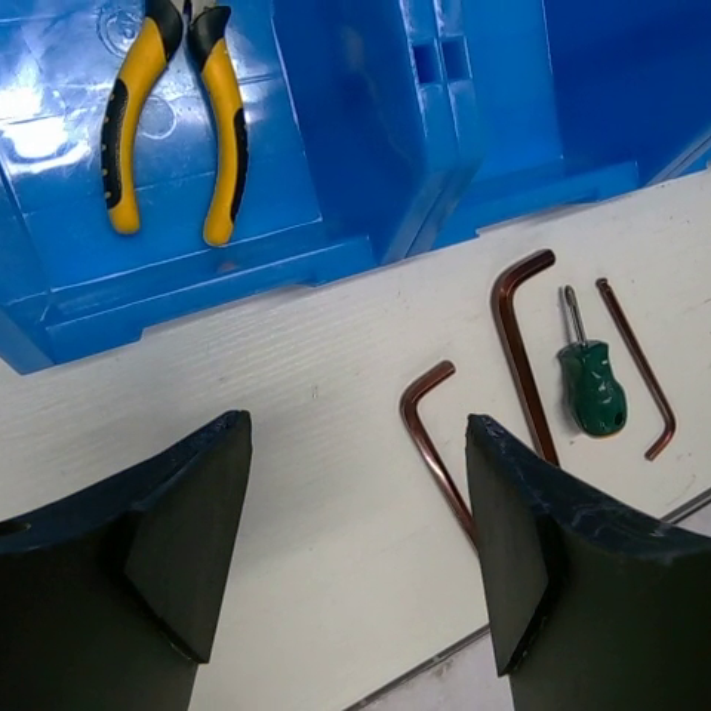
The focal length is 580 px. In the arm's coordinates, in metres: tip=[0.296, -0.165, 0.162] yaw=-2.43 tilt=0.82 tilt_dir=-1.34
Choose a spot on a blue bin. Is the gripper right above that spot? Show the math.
Blue bin: at (415, 125)
Going straight down, the gripper lands at: (231, 346)
Offset right in the image ~ 0.037 m
Offset up in the image ~ 0.084 m
Image right, in the arm's axes = (cos(yaw), sin(yaw)) = (cos(-2.43), sin(-2.43)) = (-0.757, -0.653)
Image up, in the arm's axes = (-sin(yaw), cos(yaw)) = (0.653, -0.757)
Move = offset right * image right + offset up * image up = 0.037 * (-0.757, -0.653) + 0.084 * (0.653, -0.757) = (0.027, -0.088) m
Target = tip + move = (0.296, -0.165) + (0.027, -0.088) = (0.323, -0.253) m
Distance to move = sqrt(0.027**2 + (-0.088)**2) = 0.092 m
Lined up (within 0.02 m)? 0.092 >= 0.02, so no
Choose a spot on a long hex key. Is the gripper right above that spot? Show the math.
Long hex key: at (533, 265)
Going straight down, the gripper lands at: (231, 346)
Offset right in the image ~ 0.172 m
Offset up in the image ~ 0.038 m
Image right, in the arm's axes = (cos(yaw), sin(yaw)) = (cos(-2.43), sin(-2.43)) = (-0.757, -0.653)
Image up, in the arm's axes = (-sin(yaw), cos(yaw)) = (0.653, -0.757)
Move = offset right * image right + offset up * image up = 0.172 * (-0.757, -0.653) + 0.038 * (0.653, -0.757) = (-0.105, -0.141) m
Target = tip + move = (0.296, -0.165) + (-0.105, -0.141) = (0.191, -0.306) m
Distance to move = sqrt((-0.105)**2 + (-0.141)**2) = 0.176 m
Lined up (within 0.02 m)? 0.176 >= 0.02, so no
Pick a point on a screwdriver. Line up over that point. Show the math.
Screwdriver: at (593, 391)
Going straight down, the gripper lands at: (231, 346)
Offset right in the image ~ 0.213 m
Offset up in the image ~ -0.038 m
Image right, in the arm's axes = (cos(yaw), sin(yaw)) = (cos(-2.43), sin(-2.43)) = (-0.757, -0.653)
Image up, in the arm's axes = (-sin(yaw), cos(yaw)) = (0.653, -0.757)
Move = offset right * image right + offset up * image up = 0.213 * (-0.757, -0.653) + (-0.038) * (0.653, -0.757) = (-0.186, -0.110) m
Target = tip + move = (0.296, -0.165) + (-0.186, -0.110) = (0.110, -0.275) m
Distance to move = sqrt((-0.186)**2 + (-0.110)**2) = 0.216 m
Lined up to begin with (within 0.02 m)? 0.216 >= 0.02, so no
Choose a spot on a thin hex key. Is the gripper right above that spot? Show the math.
Thin hex key: at (442, 371)
Going straight down, the gripper lands at: (231, 346)
Offset right in the image ~ 0.116 m
Offset up in the image ~ -0.021 m
Image right, in the arm's axes = (cos(yaw), sin(yaw)) = (cos(-2.43), sin(-2.43)) = (-0.757, -0.653)
Image up, in the arm's axes = (-sin(yaw), cos(yaw)) = (0.653, -0.757)
Move = offset right * image right + offset up * image up = 0.116 * (-0.757, -0.653) + (-0.021) * (0.653, -0.757) = (-0.102, -0.060) m
Target = tip + move = (0.296, -0.165) + (-0.102, -0.060) = (0.194, -0.225) m
Distance to move = sqrt((-0.102)**2 + (-0.060)**2) = 0.118 m
Lined up (within 0.02 m)? 0.118 >= 0.02, so no
